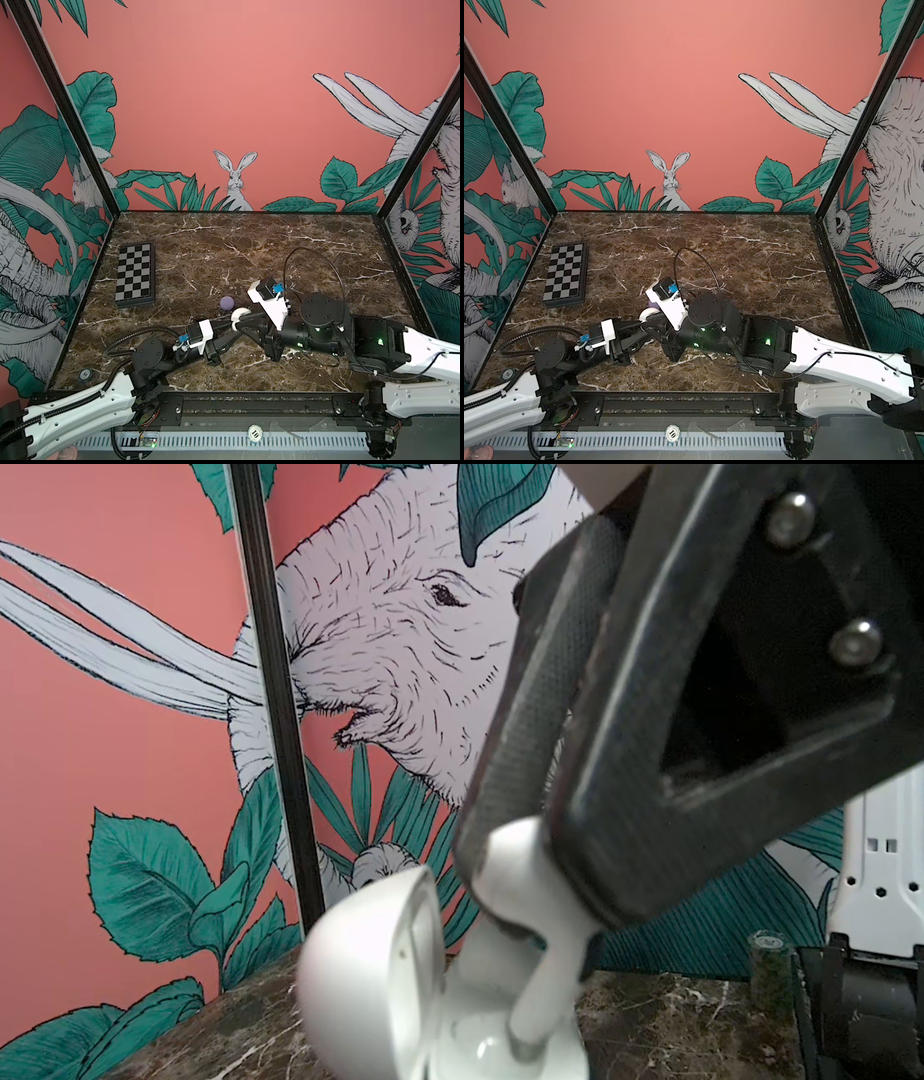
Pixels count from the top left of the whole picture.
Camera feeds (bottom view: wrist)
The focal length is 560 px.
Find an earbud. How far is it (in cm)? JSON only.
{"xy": [520, 874], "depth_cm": 6.3}
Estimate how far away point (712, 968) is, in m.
0.735
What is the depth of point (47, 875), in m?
0.633
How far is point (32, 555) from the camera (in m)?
0.642
